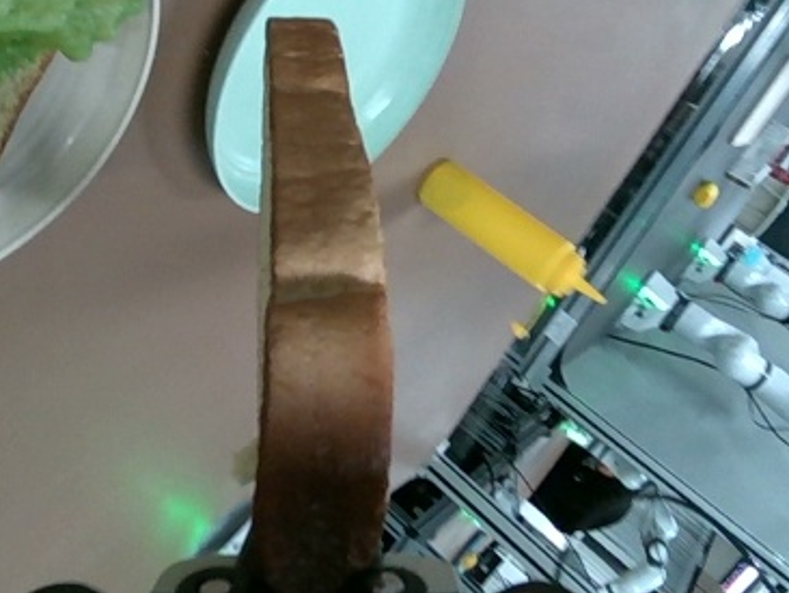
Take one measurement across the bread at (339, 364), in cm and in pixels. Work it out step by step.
True size ~ 1.6 cm
Edges: (261, 362), (390, 366)
Size in pixels = sqrt((390 - 261)**2 + (366 - 362)**2) = 129 px
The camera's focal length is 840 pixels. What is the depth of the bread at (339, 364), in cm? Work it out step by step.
Depth = focal length * true size / size in pixels = 840 * 1.6 / 129 = 10.4 cm
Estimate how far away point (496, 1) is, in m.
0.642
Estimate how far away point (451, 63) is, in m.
0.643
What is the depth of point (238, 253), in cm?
56.0
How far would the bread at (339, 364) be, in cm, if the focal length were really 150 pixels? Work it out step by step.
Depth = focal length * true size / size in pixels = 150 * 1.6 / 129 = 1.9 cm
